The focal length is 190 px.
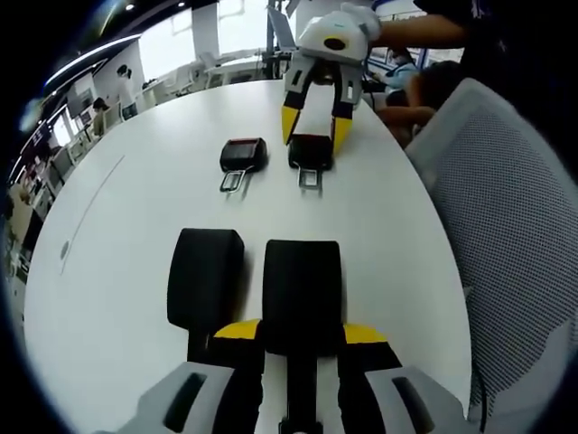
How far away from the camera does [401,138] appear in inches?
24.95

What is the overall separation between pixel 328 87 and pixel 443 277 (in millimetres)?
562

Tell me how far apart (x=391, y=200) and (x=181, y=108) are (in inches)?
23.00

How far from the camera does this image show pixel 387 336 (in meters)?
0.120

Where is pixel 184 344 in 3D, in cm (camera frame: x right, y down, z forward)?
(-8.9, 9.1, 11.3)

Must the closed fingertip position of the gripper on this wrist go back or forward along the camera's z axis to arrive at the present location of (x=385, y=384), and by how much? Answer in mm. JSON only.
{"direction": "back", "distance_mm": 69}

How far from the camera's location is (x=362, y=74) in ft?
0.580

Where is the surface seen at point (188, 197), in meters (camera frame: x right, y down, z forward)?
(-0.126, -0.039, 0.195)

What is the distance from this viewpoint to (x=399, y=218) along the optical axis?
0.593 ft

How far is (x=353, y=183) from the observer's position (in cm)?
20.6

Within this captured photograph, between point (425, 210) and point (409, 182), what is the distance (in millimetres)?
46

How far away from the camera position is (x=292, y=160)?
0.210 metres

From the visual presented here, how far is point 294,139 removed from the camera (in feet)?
0.700

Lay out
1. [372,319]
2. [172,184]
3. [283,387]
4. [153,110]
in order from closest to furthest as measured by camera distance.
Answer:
[283,387] → [372,319] → [172,184] → [153,110]

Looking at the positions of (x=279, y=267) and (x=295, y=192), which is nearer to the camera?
(x=279, y=267)

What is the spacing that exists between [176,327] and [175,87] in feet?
11.807

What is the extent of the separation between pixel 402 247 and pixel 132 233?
0.982 feet

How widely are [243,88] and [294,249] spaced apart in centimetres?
58.7

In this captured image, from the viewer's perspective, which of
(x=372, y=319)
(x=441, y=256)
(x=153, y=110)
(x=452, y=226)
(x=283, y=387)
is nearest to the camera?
(x=283, y=387)

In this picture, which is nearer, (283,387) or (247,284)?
(283,387)

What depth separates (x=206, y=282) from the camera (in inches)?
4.51

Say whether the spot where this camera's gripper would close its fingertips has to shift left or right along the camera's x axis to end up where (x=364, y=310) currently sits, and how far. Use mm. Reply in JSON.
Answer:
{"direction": "right", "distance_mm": 49}

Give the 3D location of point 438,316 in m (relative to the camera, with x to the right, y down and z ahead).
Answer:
(0.127, 0.077, 0.124)

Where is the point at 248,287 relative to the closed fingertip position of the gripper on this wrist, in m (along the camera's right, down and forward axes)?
(-0.041, -0.014, 0.027)

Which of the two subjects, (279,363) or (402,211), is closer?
(279,363)

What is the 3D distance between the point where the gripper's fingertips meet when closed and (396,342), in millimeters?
80

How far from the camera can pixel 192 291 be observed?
111mm
